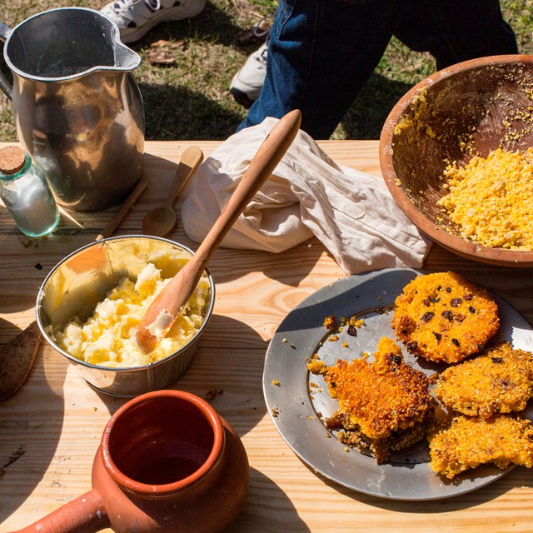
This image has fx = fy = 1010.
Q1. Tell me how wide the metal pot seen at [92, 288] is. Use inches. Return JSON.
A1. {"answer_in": 6.7}

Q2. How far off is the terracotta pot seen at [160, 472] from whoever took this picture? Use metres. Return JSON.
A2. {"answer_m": 0.924}

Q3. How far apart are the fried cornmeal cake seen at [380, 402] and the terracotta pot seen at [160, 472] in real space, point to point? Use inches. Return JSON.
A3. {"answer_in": 8.6}

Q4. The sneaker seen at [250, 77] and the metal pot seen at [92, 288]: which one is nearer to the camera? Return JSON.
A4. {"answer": "metal pot"}

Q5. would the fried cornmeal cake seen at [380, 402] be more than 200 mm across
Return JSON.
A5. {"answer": false}

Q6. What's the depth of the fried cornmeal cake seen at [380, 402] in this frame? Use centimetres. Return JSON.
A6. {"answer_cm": 96.7}

